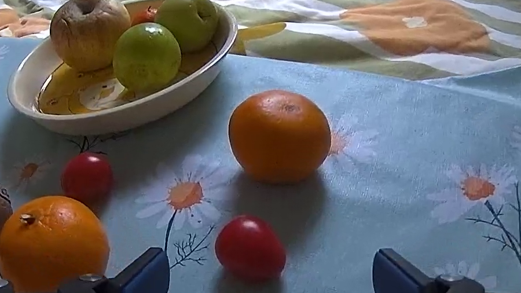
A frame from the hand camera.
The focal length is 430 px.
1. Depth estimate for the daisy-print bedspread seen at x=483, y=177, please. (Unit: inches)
Roughly 9.5 inches
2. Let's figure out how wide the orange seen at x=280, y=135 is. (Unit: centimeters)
Roughly 5.7 centimeters
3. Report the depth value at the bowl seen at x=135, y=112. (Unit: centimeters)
Roughly 27.2 centimeters
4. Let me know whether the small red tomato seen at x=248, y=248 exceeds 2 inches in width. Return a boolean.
False
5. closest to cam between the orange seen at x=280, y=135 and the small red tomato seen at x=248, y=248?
The small red tomato
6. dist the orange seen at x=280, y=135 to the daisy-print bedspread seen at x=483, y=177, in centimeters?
Roughly 12.8 centimeters
